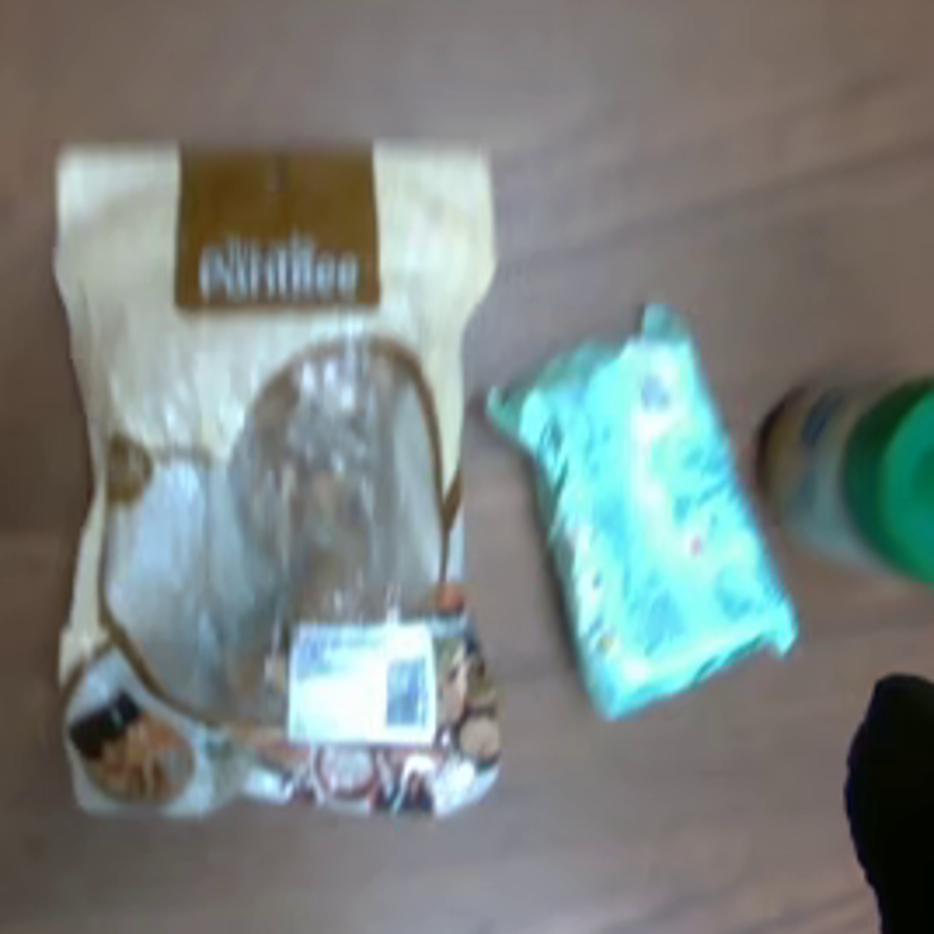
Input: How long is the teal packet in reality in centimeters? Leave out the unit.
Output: 11.7
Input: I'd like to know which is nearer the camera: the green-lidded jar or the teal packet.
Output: green-lidded jar
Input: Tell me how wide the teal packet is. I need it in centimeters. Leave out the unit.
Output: 7.0
